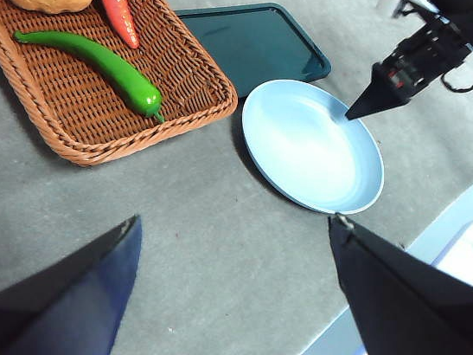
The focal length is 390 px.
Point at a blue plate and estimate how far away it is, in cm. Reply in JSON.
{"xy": [361, 190], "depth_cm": 48.9}
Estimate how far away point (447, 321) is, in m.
0.071
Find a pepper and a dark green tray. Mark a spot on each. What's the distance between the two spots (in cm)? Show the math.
Pepper: at (96, 63), depth ~ 39.8 cm
Dark green tray: at (252, 39), depth ~ 57.9 cm
Gap across the image ~ 18.1 cm
Depth gap = 57.9 - 39.8 = 18.1 cm
Total distance = sqrt(gap across the image**2 + depth gap**2) = sqrt(18.1**2 + 18.1**2) = 25.6 cm
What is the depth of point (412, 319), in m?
0.083
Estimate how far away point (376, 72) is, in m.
0.468
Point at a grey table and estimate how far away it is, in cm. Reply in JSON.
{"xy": [214, 243], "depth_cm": 37.1}
